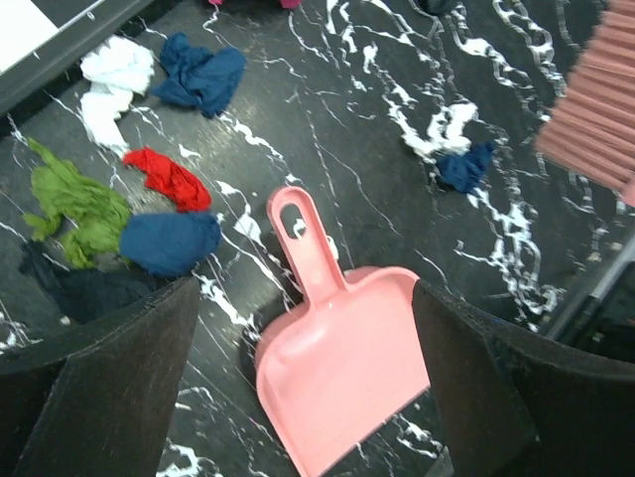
| distance camera to point (580, 252) | 37.7 cm. |
| distance from camera to point (378, 275) | 25.9 cm. |
| distance from camera to point (476, 181) | 30.3 cm. |
| point (508, 83) observed depth | 33.6 cm. |
| depth order point (526, 77) vs point (387, 37) - farther | Point (526, 77). |
| measured depth of point (514, 191) | 34.4 cm. |
